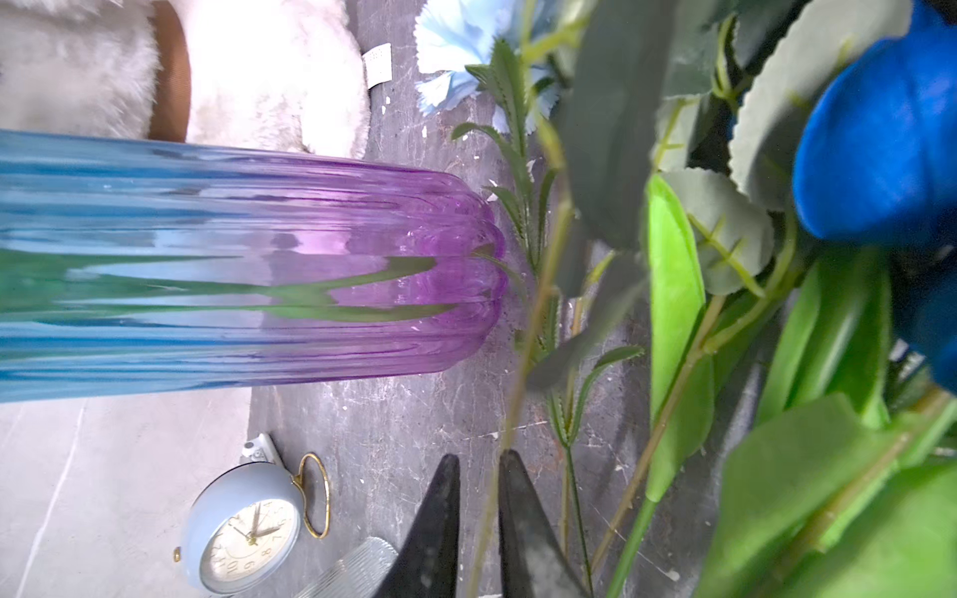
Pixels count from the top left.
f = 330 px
Looking down the gripper's axis, the fingertips are behind the purple-blue vase at (259, 259) by 1.5 inches.
The off-center distance of the purple-blue vase at (259, 259) from the gripper centerline is 2.8 inches to the left.
